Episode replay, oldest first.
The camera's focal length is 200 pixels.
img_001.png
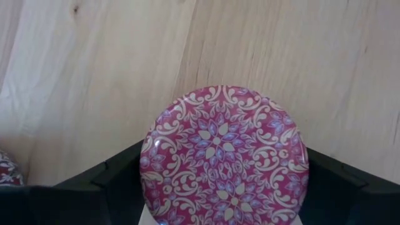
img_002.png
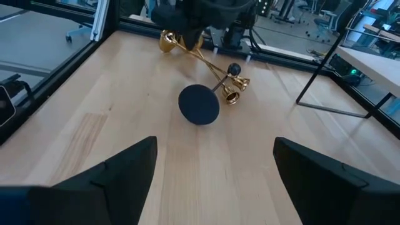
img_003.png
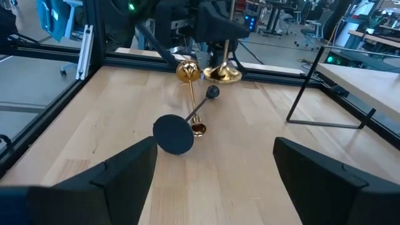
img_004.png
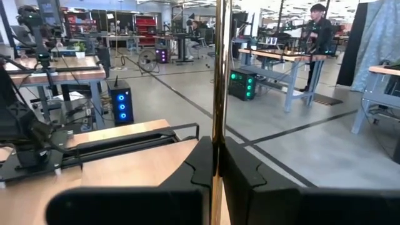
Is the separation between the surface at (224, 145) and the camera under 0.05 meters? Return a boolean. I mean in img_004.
False
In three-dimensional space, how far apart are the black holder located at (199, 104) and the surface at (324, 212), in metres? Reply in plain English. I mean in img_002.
Roughly 0.254 meters in a straight line.
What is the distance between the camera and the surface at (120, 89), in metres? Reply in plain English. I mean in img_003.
Depth: 0.490 meters.
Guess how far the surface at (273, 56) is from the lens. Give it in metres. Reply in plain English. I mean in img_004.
Estimated at 3.123 meters.
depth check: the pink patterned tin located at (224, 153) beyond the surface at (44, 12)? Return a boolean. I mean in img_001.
False
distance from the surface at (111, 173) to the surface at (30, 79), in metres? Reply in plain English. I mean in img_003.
About 2.585 meters, straight-line.
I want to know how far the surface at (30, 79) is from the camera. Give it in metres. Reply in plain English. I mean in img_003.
About 2.017 meters.
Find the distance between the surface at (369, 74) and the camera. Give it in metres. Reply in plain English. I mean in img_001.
It's 0.104 meters away.
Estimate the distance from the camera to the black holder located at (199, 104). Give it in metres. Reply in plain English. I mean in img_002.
I'd say 0.317 meters.
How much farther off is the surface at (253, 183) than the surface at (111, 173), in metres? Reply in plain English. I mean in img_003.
The surface at (253, 183) is farther by 0.241 meters.
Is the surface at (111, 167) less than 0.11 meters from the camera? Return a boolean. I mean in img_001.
True
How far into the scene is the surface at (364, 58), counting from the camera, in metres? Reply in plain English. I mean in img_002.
0.360 meters from the camera.
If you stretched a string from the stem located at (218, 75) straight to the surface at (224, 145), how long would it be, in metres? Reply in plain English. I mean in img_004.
Looks like 0.032 meters.
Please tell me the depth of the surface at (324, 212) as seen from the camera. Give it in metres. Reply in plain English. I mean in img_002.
Around 0.071 meters.
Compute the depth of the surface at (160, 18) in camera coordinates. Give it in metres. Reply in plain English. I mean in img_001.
0.103 meters, roughly.
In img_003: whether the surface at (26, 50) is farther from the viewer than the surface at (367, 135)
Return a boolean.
True
